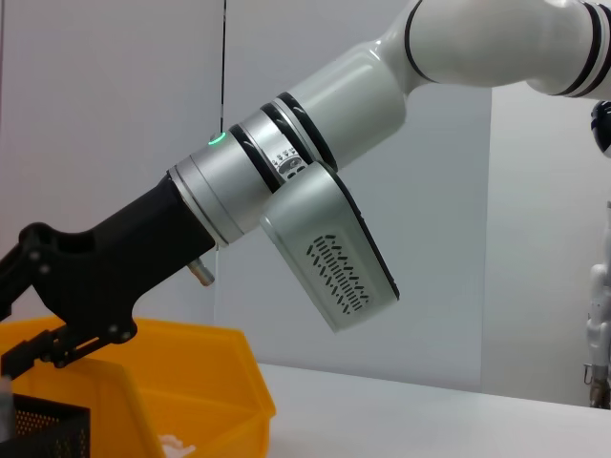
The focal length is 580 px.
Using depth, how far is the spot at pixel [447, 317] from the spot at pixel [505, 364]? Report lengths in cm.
About 151.0cm.
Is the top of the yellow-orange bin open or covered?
Open.
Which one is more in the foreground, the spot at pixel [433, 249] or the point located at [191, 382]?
The point located at [191, 382].
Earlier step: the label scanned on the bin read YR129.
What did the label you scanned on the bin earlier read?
The label on the bin read YR129.
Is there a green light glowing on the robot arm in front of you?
Yes, there is.
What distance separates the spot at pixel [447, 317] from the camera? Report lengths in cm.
About 78.4cm.
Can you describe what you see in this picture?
A white and silver robot arm with a black gripper reaches down toward a yellow-orange bin on a white surface, with pale panels behind it.
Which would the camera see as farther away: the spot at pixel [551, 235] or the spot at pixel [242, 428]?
The spot at pixel [551, 235].
